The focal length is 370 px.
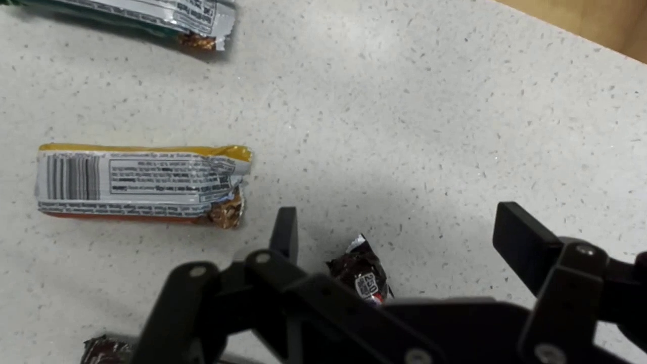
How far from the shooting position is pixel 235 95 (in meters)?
0.214

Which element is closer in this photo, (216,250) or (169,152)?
(169,152)

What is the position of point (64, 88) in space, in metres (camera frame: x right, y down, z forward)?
(-0.155, -0.056, 0.220)

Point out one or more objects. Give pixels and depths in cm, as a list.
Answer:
- yellow bar [142, 177]: 19.5 cm

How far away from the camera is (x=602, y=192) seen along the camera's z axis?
0.205m

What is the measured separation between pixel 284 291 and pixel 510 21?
193 mm

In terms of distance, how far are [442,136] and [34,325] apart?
28.0cm

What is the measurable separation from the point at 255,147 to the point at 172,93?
0.058m

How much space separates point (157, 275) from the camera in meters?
0.225

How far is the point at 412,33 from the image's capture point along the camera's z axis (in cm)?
20.6

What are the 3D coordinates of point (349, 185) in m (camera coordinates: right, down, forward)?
(0.013, 0.002, 0.214)

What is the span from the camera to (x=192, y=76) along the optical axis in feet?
0.705

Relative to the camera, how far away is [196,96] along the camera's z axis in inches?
8.49

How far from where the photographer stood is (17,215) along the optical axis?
0.231 m

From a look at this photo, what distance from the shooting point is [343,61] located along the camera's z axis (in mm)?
209

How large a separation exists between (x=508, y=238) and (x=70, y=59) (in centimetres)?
25.2
